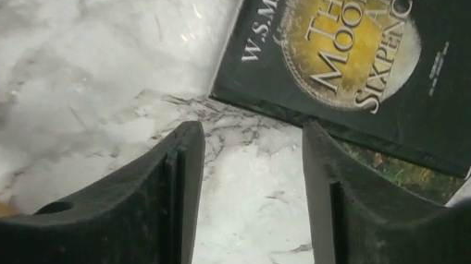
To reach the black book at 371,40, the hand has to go right.
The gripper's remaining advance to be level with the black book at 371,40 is 13 cm.
